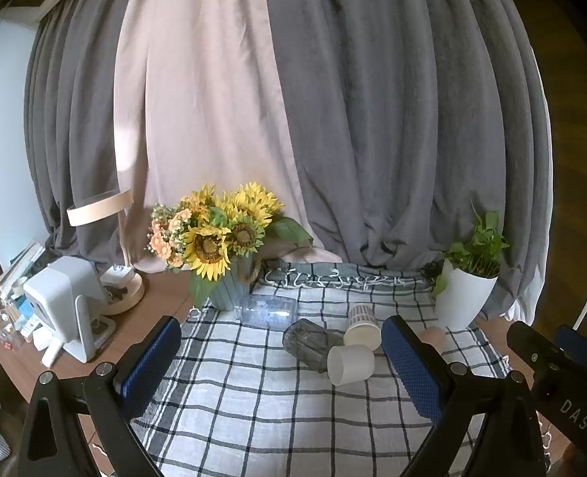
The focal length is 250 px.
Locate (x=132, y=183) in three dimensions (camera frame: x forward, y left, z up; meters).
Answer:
(0.579, 0.458, 0.164)

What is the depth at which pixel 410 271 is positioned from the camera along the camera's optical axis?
0.626m

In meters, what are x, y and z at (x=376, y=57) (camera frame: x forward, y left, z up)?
(0.394, -0.182, 0.386)

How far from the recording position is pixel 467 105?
0.386 m

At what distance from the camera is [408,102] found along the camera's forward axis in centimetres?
43.5

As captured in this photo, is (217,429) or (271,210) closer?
(217,429)

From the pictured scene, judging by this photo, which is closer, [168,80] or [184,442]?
[184,442]

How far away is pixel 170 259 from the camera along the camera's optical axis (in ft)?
1.251

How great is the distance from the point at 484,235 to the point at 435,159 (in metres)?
0.193

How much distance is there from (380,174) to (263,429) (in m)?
0.549

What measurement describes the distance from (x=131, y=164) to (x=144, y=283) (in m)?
0.349

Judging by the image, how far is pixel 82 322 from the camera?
315 millimetres

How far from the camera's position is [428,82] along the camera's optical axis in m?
0.373

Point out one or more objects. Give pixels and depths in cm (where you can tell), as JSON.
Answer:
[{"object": "white cup", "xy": [351, 365], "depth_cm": 33.8}, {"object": "checked cloth", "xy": [268, 407], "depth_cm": 31.7}, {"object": "dark ribbed glass", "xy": [311, 342]}, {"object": "white potted plant", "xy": [468, 284], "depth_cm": 40.4}, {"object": "clear plastic cup", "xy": [266, 311]}, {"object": "patterned paper cup", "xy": [361, 328], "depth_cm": 41.1}]

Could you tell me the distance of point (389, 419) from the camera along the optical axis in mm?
287

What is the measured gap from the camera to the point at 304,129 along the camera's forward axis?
1.725 ft

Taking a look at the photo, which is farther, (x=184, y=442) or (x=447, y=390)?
(x=184, y=442)

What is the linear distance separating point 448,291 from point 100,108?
1.048 meters
